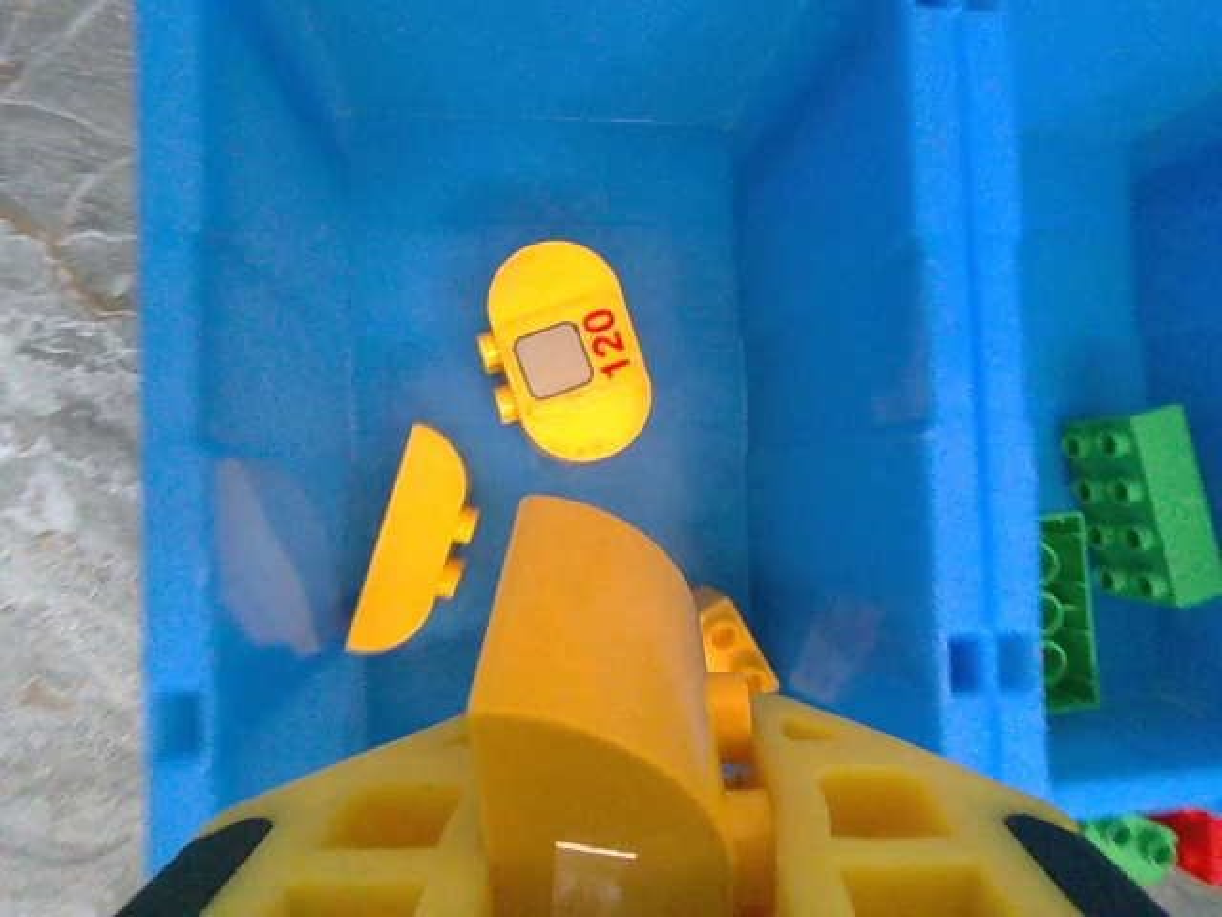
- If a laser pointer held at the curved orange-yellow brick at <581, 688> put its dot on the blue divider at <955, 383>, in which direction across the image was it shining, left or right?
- right
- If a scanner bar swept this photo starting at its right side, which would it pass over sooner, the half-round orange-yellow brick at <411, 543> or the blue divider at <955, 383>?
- the blue divider
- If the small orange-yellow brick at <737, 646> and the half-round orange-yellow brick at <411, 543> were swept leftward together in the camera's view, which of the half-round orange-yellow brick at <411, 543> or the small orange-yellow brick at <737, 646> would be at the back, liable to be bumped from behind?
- the small orange-yellow brick
